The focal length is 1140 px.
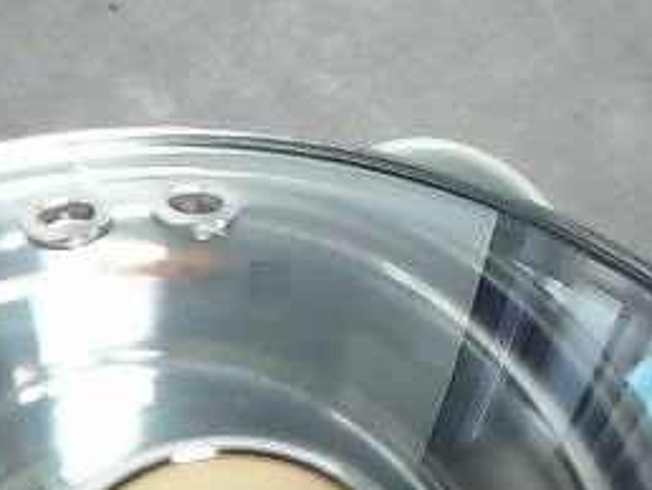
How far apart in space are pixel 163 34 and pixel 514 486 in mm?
367

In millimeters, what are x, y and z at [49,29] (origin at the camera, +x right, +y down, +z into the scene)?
(-122, -95, 504)

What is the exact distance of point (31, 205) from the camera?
0.620ft

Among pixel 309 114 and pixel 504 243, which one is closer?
pixel 504 243

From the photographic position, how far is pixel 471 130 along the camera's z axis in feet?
1.66

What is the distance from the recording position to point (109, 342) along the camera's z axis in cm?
19.4

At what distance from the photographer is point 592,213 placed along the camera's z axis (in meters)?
0.49

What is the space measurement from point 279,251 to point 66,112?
12.13 inches

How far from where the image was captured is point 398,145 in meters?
0.49

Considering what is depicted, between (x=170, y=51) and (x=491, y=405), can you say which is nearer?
(x=491, y=405)

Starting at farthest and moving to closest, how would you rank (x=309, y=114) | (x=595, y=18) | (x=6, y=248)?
(x=595, y=18) → (x=309, y=114) → (x=6, y=248)

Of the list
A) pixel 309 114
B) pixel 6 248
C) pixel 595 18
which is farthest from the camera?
pixel 595 18

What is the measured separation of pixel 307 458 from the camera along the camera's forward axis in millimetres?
111

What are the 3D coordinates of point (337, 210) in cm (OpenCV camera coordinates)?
(0.2, -0.6, 19.8)

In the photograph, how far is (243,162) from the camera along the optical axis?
0.20 meters

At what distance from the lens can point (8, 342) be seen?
0.19 meters

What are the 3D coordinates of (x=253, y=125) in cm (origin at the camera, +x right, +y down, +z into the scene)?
(-3.1, -5.1, 49.1)

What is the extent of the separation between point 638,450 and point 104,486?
100mm

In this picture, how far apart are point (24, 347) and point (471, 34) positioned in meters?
0.39

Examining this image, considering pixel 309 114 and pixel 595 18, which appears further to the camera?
pixel 595 18

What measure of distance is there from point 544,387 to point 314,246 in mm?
44

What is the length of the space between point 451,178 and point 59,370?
0.248ft

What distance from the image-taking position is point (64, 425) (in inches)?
7.54
